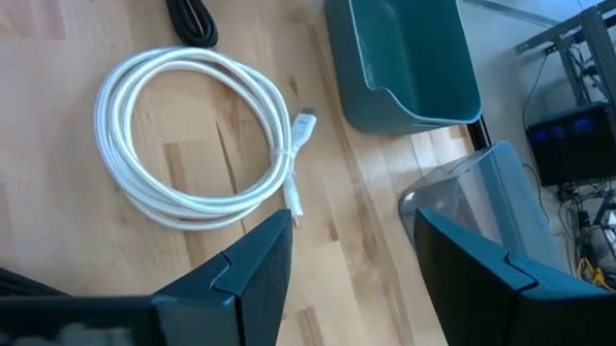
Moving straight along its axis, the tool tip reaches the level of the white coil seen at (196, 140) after 6.2 inches.
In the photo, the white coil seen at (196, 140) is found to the left of the gripper.
